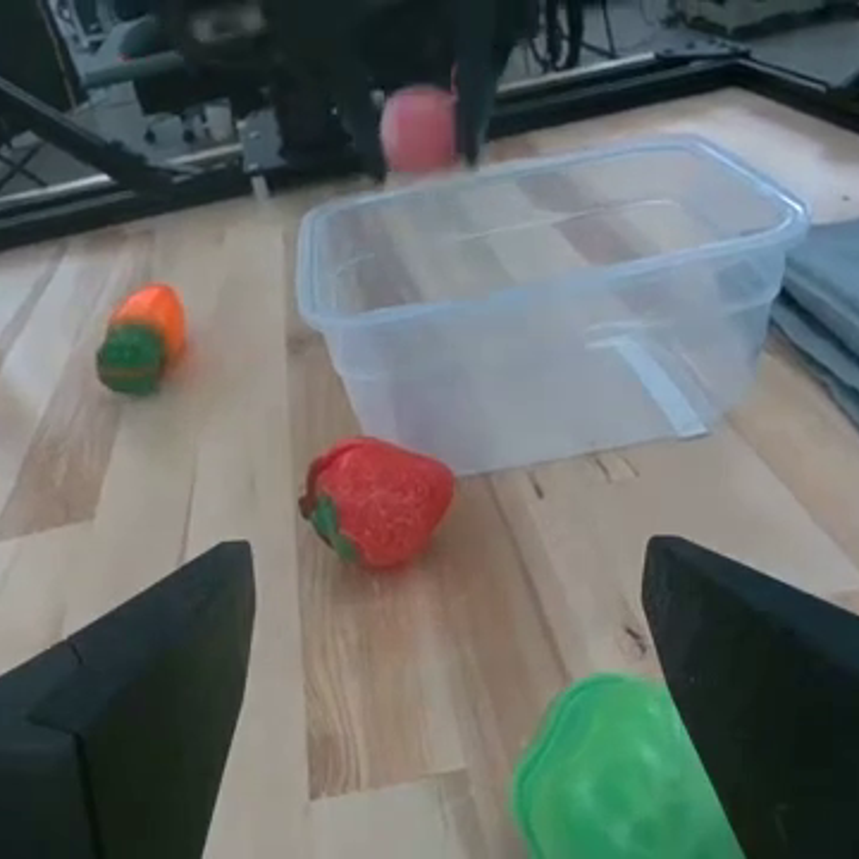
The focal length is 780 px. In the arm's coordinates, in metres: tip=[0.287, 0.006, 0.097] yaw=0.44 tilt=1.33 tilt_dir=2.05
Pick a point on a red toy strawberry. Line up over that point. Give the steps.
Red toy strawberry: pixel (378, 497)
Going straight down, the gripper lands: below the picture
Error right in the picture ≈ -0.022 m
Error up in the picture ≈ 0.119 m
Picture right, in the arm's axes = (cos(yaw), sin(yaw)) = (cos(0.44), sin(0.44)) = (0.905, 0.426)
Picture up, in the arm's axes = (-sin(yaw), cos(yaw)) = (-0.426, 0.905)
Move = error right * picture right + error up * picture up = -0.022 * (0.905, 0.426) + 0.119 * (-0.426, 0.905) = (-0.071, 0.098) m
Goal = tip + move = (0.287, 0.006) + (-0.071, 0.098) = (0.216, 0.104) m
Length of the move = sqrt((-0.071)^2 + 0.098^2) = 0.121 m
Lined up before moving (within 0.02 m)? 0.121 >= 0.02, so no
